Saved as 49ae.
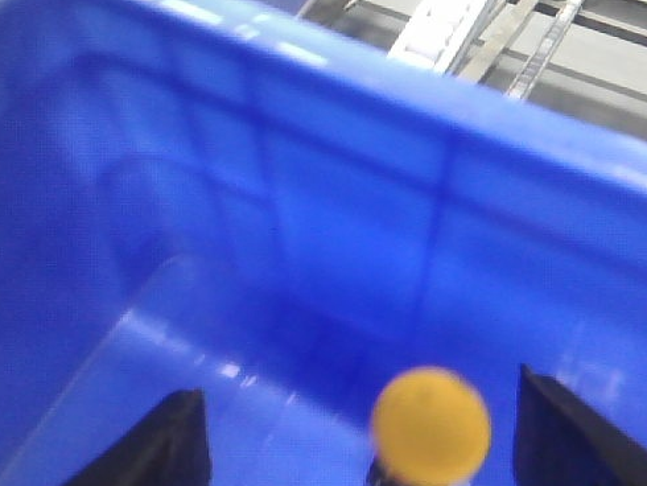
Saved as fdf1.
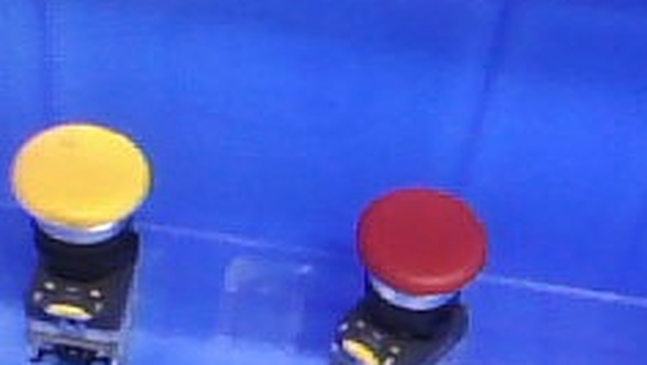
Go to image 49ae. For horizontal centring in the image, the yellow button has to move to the left.
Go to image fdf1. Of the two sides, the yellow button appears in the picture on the left.
